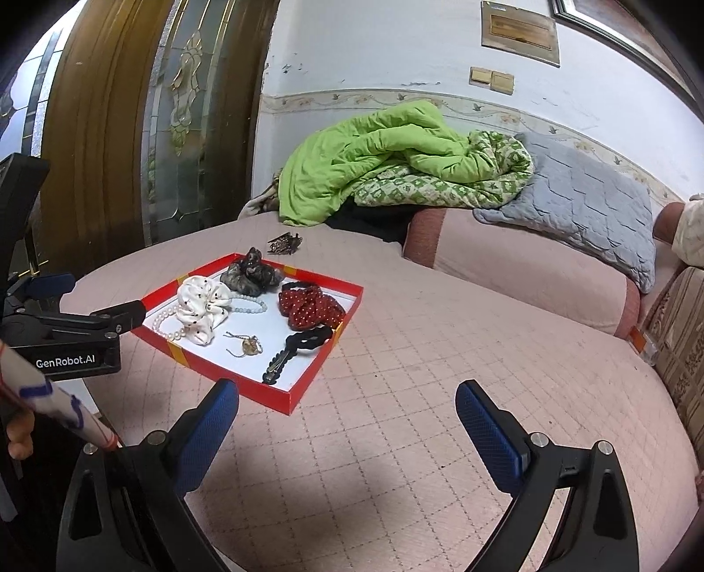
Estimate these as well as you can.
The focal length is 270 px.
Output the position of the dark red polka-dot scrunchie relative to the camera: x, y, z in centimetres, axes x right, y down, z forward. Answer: (-5.3, 0.6, 34.9)
